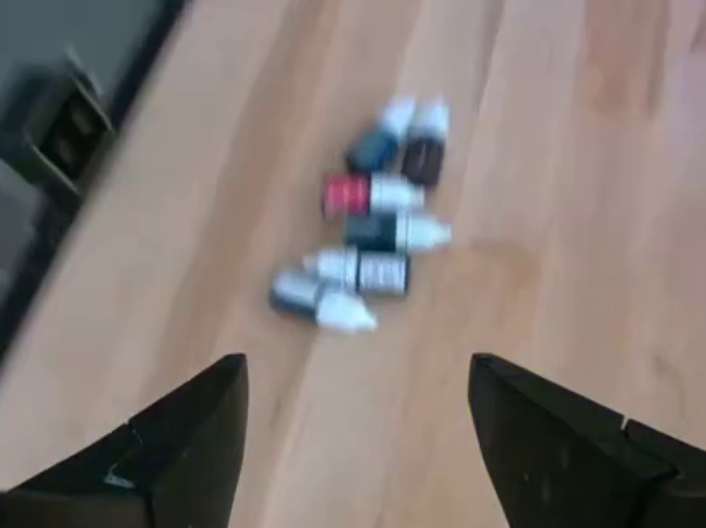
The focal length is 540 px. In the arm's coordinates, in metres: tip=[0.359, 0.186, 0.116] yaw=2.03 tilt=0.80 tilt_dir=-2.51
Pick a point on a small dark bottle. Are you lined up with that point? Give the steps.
Small dark bottle: at (429, 128)
Where the gripper would land if lowered straight down: (395, 456)
Error right in the image ~ 0.026 m
Error up in the image ~ 0.149 m
Image right, in the arm's axes = (cos(yaw), sin(yaw)) = (cos(2.03), sin(2.03)) = (-0.443, 0.896)
Image up, in the arm's axes = (-sin(yaw), cos(yaw)) = (-0.896, -0.443)
Move = error right * image right + error up * image up = 0.026 * (-0.443, 0.896) + 0.149 * (-0.896, -0.443) = (-0.145, -0.043) m
Target = tip + move = (0.359, 0.186) + (-0.145, -0.043) = (0.214, 0.143) m
Distance to move = sqrt((-0.145)**2 + (-0.043)**2) = 0.151 m
Lined up (within 0.02 m)? 0.151 >= 0.02, so no
